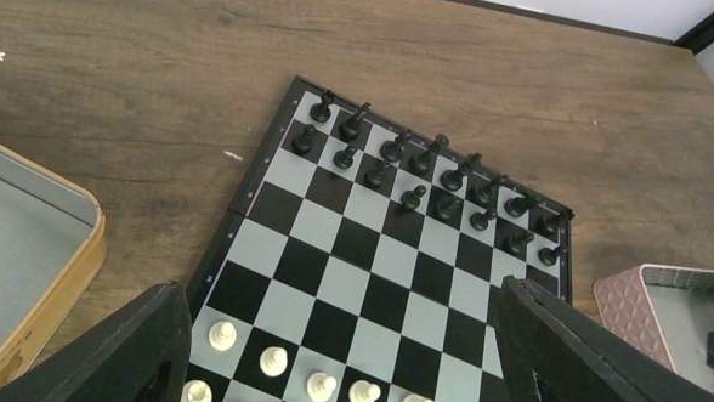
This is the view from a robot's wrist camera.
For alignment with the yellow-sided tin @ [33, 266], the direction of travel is left.
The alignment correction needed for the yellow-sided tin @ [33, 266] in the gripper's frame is 18.3 cm to the left and 11.5 cm down.
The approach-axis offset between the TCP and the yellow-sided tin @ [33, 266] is 14.8 cm.
